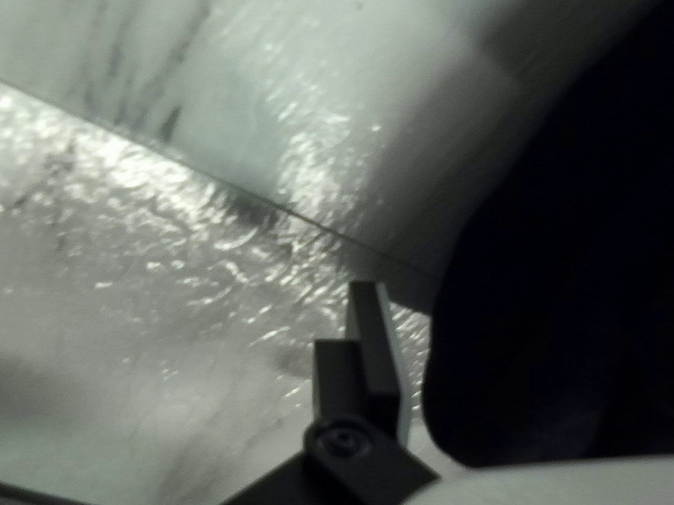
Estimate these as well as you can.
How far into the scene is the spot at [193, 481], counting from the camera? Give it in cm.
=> 20.9 centimetres.
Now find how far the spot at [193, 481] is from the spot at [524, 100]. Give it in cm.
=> 13.8 centimetres.
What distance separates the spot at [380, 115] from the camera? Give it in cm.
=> 15.1 centimetres.
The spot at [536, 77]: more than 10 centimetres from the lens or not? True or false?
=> True.
